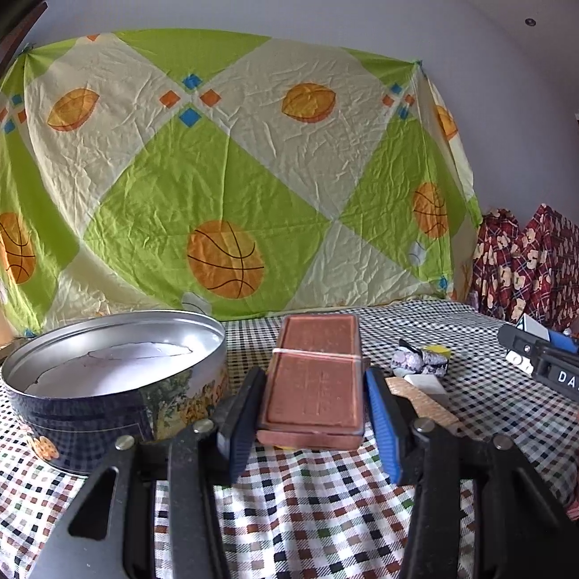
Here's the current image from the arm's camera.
Not the length, the width: how wide is the copper-brown box? Measure in centimeters. No need to be exact. Say it as you would aloud. Four centimetres.
Can you tell how far the copper-brown box is from the camera? Measure in centimeters. No need to be exact. Say it as you would aloud. Ten centimetres.
